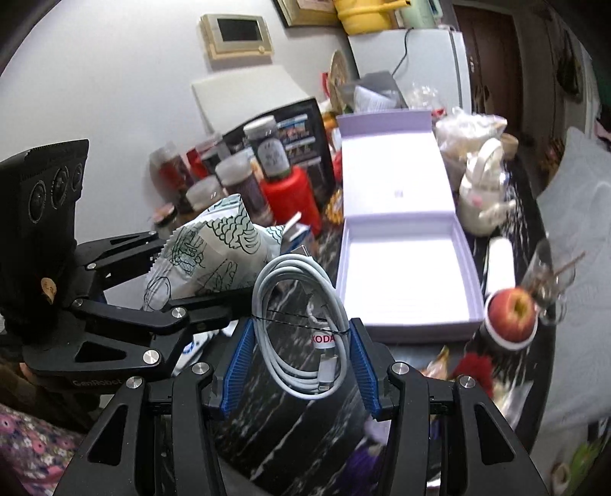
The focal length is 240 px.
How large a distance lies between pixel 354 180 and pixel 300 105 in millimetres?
197

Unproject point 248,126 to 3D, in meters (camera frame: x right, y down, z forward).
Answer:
(-0.092, -0.233, 0.355)

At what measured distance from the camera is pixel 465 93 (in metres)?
0.59

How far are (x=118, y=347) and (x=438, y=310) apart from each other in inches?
15.07

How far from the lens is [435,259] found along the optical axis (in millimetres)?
376

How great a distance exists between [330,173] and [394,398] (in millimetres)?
513

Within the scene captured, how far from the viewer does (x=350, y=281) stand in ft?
1.33

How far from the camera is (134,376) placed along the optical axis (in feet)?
0.21

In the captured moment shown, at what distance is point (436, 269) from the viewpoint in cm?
36.3

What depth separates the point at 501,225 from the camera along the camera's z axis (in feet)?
1.22

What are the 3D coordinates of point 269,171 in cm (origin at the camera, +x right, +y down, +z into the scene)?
(-5.7, -16.1, 40.0)

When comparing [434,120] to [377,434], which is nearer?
[377,434]

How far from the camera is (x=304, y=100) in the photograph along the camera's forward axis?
16.02 inches

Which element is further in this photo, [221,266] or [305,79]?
[305,79]

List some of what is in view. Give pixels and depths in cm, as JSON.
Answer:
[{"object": "cluttered table", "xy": [290, 438], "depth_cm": 26.0}, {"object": "open lavender box", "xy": [404, 282], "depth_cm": 37.0}]

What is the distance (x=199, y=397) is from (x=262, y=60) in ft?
2.56

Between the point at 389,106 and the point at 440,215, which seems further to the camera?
the point at 389,106

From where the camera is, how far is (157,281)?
101mm
